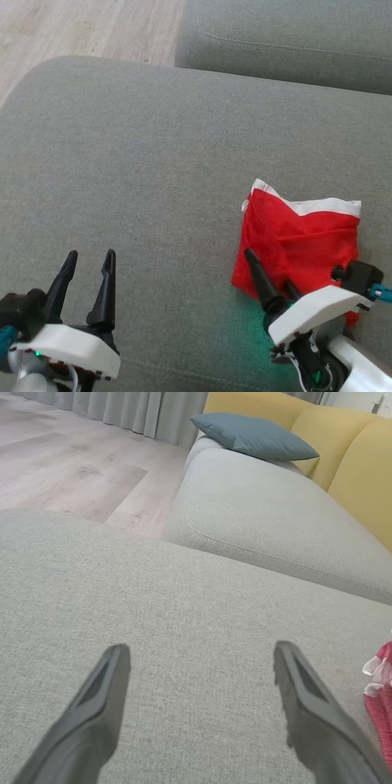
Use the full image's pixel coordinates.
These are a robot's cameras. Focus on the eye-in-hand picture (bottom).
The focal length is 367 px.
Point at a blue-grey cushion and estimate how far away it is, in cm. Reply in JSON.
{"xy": [256, 436], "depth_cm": 163.1}
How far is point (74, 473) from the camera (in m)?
1.856
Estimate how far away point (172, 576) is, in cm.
39.8
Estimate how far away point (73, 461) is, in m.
2.034
